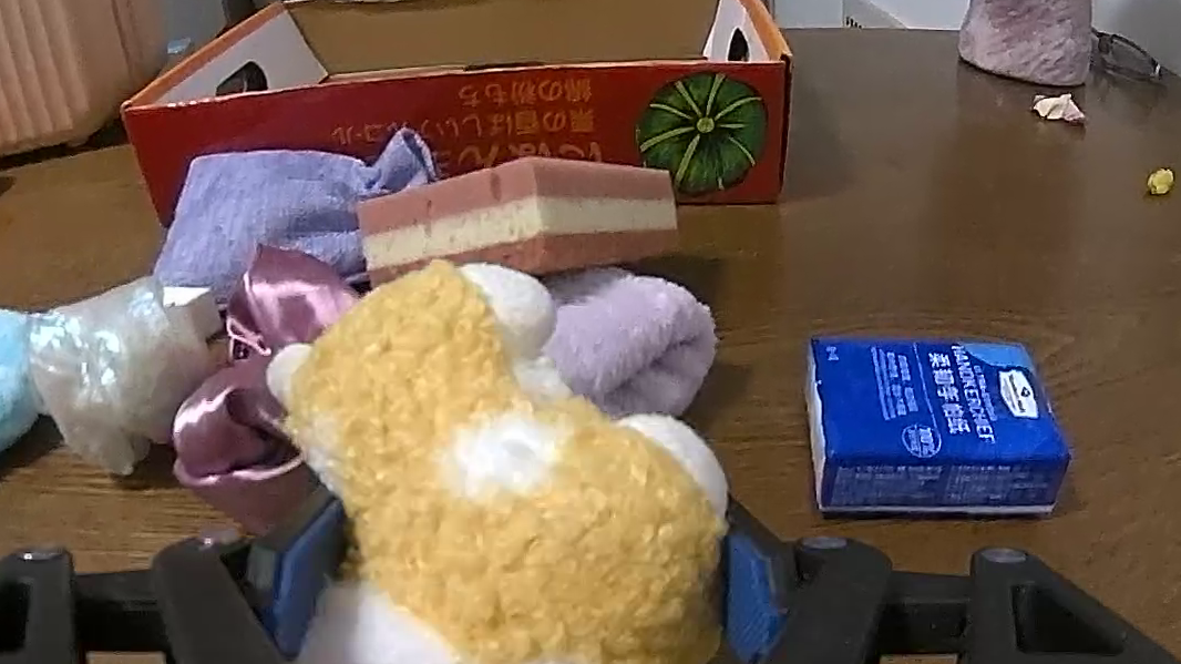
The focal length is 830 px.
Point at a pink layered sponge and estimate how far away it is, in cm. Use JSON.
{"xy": [522, 223], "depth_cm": 23.0}
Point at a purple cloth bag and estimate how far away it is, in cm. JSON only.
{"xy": [278, 206], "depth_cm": 33.2}
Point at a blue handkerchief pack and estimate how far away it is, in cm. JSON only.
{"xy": [932, 422], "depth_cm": 20.7}
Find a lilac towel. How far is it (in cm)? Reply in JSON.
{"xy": [633, 350], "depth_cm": 23.0}
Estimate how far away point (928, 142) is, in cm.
42.6
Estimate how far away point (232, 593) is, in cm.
8.3
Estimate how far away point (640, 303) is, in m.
0.24
